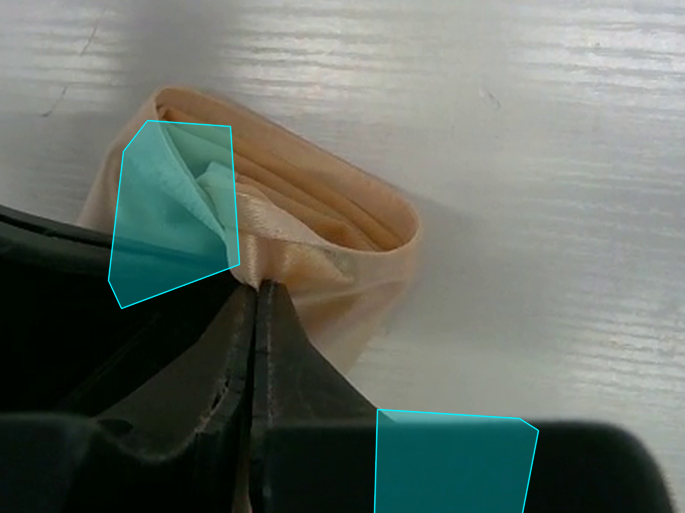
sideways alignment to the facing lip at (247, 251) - Left by 0.3 cm
